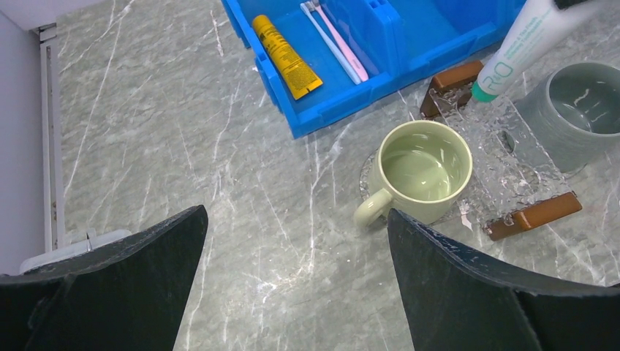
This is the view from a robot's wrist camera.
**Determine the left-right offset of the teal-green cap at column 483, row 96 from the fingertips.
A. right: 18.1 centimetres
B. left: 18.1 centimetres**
A. right: 18.1 centimetres

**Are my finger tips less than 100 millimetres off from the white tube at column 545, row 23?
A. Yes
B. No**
B. No

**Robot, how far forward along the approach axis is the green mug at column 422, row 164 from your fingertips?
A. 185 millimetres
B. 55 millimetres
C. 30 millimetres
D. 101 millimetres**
A. 185 millimetres

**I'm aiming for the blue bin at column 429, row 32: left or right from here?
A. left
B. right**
B. right

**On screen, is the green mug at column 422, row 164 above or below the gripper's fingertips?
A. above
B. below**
A. above

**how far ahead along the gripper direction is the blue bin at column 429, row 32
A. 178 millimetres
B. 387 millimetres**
B. 387 millimetres

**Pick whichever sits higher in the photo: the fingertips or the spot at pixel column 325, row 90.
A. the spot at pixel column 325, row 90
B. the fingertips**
A. the spot at pixel column 325, row 90

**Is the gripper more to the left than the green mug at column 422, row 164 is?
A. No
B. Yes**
B. Yes

